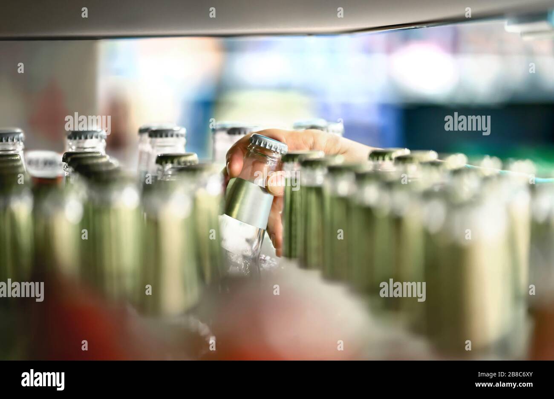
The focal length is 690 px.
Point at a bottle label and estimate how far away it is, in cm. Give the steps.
Position in the image: (248, 202)
Endpoints: (228, 184), (267, 220)
Apparent size = √((267 − 228)² + (220 − 184)²) = 53 px
Actual size ≈ 4.2 cm
Distance = focal length × actual size / apparent size = 690 × 4.2 / 53 = 54.7 cm
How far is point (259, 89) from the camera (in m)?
0.59
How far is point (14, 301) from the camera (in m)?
0.56
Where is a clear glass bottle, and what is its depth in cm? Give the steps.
Position in the image: (249, 206)
Endpoints: (234, 275), (264, 136)
Apparent size = √((264 − 234)² + (275 − 136)²) = 142 px
Actual size ≈ 11.4 cm
Distance = focal length × actual size / apparent size = 690 × 11.4 / 142 = 55.4 cm
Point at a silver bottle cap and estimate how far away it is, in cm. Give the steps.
Position in the image: (269, 144)
Endpoints: (249, 138), (288, 149)
Apparent size = √((288 − 249)² + (149 − 138)²) = 41 px
Actual size ≈ 3.2 cm
Distance = focal length × actual size / apparent size = 690 × 3.2 / 41 = 53.9 cm
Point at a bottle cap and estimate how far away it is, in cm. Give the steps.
Position in the image: (177, 158)
Endpoints: (155, 159), (197, 158)
Apparent size = √((197 − 155)² + (159 − 158)²) = 42 px
Actual size ≈ 3.3 cm
Distance = focal length × actual size / apparent size = 690 × 3.3 / 42 = 54.2 cm
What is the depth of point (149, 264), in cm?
54.4
